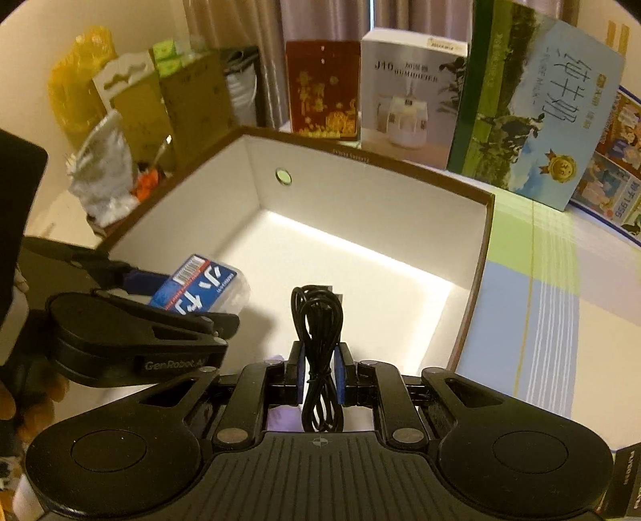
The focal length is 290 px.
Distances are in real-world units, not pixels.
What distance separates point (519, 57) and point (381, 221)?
10.48 inches

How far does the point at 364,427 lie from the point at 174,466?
192 mm

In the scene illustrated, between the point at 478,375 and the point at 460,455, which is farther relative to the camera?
the point at 478,375

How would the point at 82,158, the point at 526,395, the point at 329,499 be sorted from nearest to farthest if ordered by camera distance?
the point at 329,499, the point at 526,395, the point at 82,158

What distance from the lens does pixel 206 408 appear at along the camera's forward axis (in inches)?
2.77

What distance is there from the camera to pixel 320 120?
0.41m

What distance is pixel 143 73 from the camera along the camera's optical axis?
91.3cm

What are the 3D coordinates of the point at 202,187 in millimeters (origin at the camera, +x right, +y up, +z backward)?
(-109, 84, -261)

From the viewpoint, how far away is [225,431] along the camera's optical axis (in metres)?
0.06

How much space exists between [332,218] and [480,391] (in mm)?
253

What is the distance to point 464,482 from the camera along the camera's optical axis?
4.1cm

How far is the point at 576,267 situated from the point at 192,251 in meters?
0.46

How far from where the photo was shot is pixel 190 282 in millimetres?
202

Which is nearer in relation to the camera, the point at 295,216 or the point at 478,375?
the point at 478,375

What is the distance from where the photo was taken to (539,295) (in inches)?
10.46

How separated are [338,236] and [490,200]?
16.8 centimetres

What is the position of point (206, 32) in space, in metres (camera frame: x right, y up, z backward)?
(-0.616, 1.335, -1.150)

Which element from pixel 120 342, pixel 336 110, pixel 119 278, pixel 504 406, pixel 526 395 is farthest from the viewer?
pixel 336 110

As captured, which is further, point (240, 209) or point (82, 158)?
point (82, 158)

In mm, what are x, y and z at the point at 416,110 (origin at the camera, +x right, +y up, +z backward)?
(128, 220, -338)

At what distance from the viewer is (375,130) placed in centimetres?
38.9

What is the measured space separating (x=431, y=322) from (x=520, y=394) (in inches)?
4.40

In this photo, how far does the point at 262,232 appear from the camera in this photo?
0.34 m
